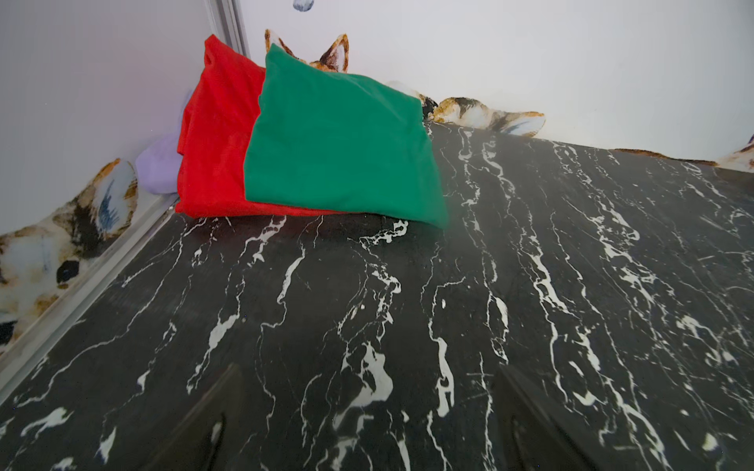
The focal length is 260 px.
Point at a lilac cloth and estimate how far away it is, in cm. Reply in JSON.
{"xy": [158, 162], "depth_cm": 29.5}
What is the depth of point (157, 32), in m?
0.320
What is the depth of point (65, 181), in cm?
24.8
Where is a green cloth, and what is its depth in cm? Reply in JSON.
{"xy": [339, 152], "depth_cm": 27.9}
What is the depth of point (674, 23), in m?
0.360
